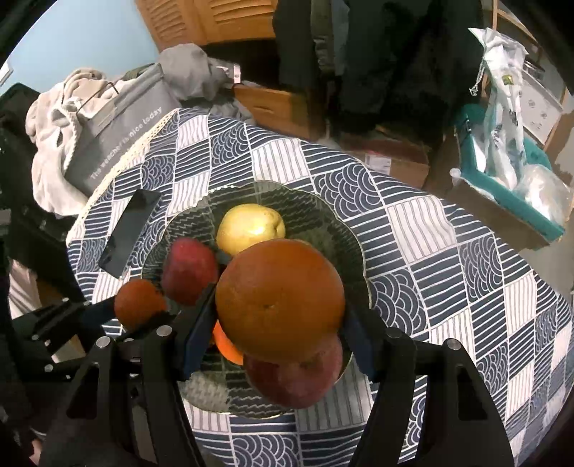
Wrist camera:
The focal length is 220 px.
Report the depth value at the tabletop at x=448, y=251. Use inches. 7.6
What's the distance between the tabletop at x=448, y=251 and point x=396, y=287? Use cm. 7.9
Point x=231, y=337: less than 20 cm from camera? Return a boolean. True
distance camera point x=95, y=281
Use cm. 26.7
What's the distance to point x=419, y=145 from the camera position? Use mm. 538
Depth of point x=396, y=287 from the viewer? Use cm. 19.7
